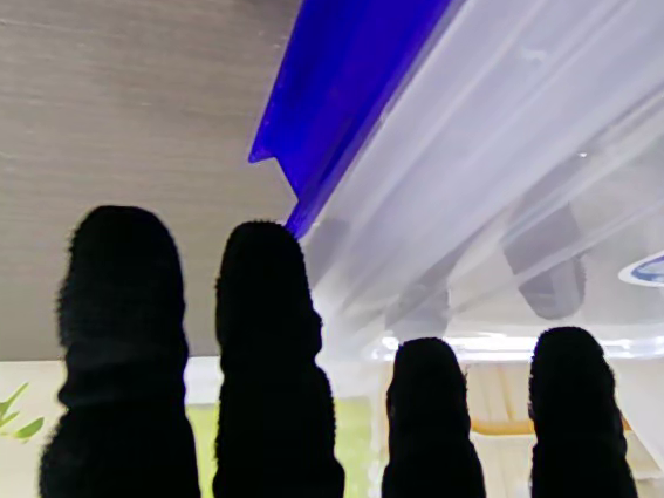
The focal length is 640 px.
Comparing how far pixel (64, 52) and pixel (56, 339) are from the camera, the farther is pixel (56, 339).
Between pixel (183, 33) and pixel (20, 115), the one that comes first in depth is pixel (183, 33).
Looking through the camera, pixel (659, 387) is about 21 inches away.
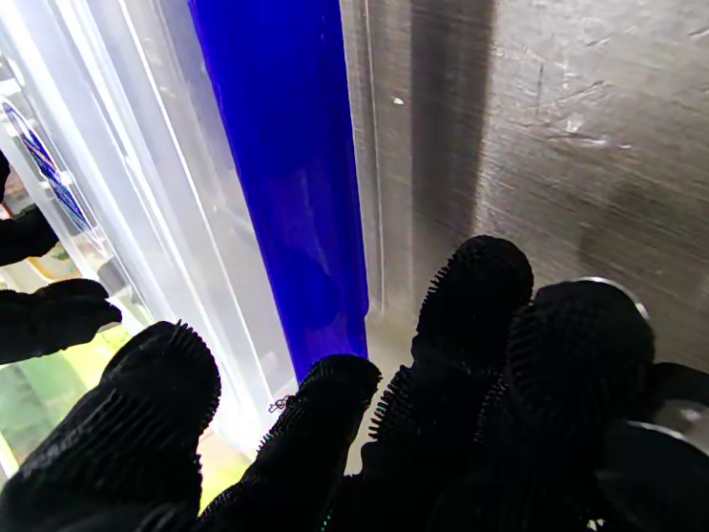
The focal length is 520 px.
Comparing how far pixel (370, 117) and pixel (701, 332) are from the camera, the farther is pixel (370, 117).
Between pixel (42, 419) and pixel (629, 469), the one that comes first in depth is pixel (629, 469).
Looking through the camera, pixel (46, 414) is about 22 inches away.
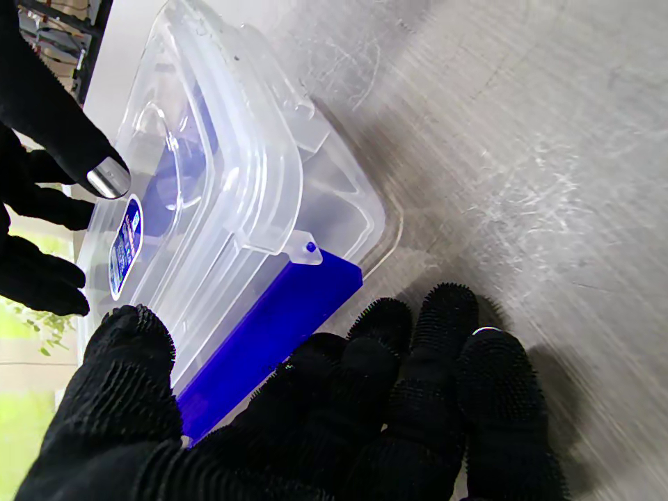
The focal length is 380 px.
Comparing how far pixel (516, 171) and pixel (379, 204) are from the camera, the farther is pixel (379, 204).
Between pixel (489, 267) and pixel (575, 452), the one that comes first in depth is pixel (575, 452).
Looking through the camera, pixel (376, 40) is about 7 inches away.
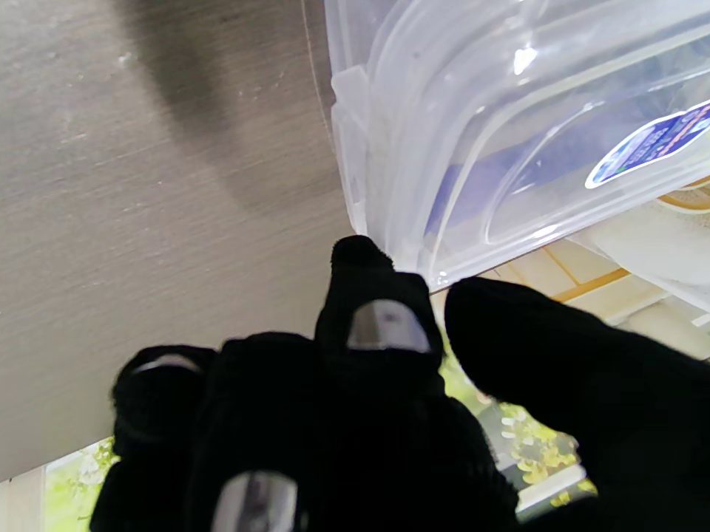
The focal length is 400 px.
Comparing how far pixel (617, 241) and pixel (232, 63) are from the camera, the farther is pixel (617, 241).
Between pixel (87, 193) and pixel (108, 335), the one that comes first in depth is pixel (87, 193).
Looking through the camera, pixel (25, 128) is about 5 inches away.
